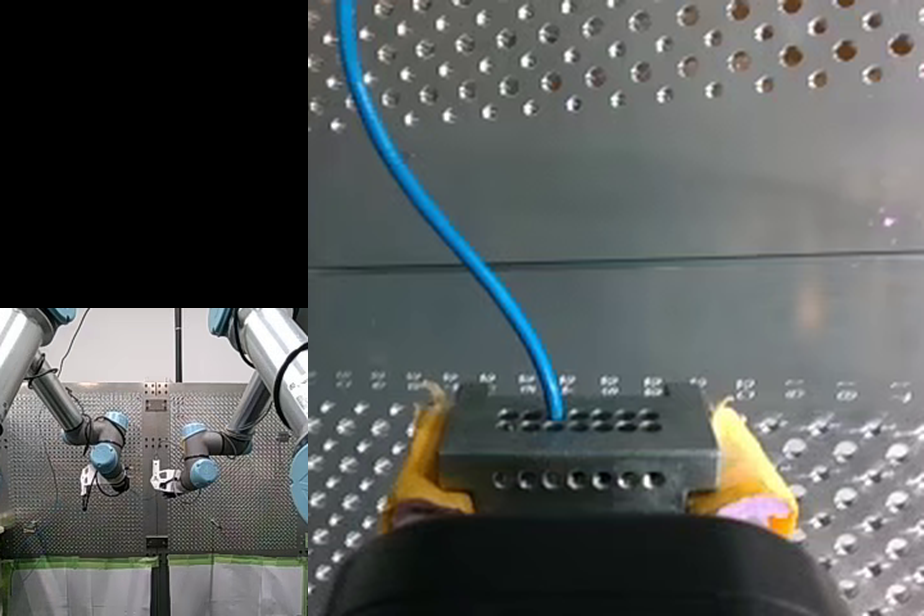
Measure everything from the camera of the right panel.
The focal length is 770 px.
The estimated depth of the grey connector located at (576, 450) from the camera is 11 centimeters.
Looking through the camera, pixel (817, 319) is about 32 centimeters away.
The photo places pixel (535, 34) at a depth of 34 centimeters.
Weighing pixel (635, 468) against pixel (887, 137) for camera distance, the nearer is pixel (635, 468).
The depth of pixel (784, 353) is 33 centimeters.
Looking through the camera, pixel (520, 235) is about 35 centimeters away.
